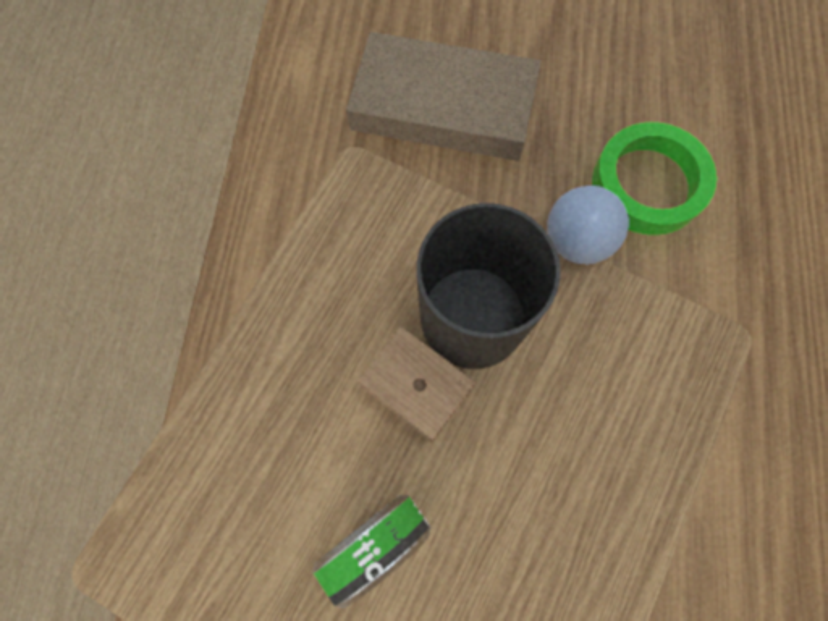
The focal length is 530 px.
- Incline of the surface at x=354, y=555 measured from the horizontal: 7°
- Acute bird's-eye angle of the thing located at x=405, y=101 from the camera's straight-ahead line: 73°
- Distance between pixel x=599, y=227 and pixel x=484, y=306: 116 mm
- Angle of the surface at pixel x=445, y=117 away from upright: 90°
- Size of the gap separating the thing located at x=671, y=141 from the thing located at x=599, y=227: 9 mm
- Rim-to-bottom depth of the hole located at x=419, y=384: 11 mm
